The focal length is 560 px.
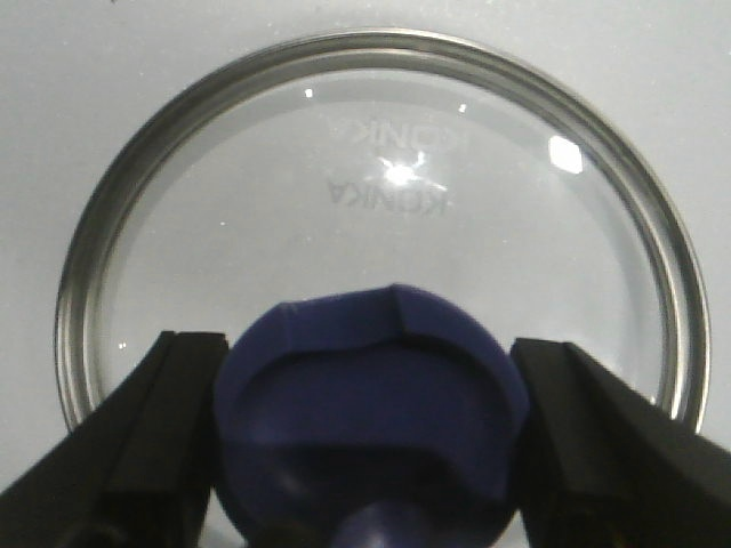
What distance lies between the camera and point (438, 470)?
8.6 cm

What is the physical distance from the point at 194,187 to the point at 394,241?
5.8cm

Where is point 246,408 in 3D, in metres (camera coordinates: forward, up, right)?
(0.085, -0.024, -0.018)

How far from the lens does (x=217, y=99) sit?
0.484 ft

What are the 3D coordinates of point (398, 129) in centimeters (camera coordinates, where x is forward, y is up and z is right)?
(15.4, 3.3, 0.9)

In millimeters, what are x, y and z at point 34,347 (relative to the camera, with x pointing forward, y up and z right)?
(165, -29, -97)

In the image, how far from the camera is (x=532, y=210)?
15.9 cm

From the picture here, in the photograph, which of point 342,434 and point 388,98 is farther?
point 388,98

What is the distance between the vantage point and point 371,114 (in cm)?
15.3

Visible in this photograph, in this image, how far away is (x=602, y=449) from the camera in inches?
3.30

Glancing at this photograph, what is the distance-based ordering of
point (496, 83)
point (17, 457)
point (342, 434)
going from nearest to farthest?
1. point (342, 434)
2. point (496, 83)
3. point (17, 457)

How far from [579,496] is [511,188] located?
96 mm

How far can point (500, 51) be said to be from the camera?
0.484ft

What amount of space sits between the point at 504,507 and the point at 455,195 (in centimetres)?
9.1

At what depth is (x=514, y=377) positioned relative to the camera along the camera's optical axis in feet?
0.293

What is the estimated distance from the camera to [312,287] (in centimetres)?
16.0

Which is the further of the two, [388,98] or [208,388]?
[388,98]

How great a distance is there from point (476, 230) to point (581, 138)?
0.121 feet

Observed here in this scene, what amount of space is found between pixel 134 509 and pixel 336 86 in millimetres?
111

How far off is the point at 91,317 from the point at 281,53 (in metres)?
0.086

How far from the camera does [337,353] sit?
86 mm

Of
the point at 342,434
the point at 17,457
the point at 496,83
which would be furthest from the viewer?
the point at 17,457

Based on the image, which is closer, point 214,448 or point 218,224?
point 214,448
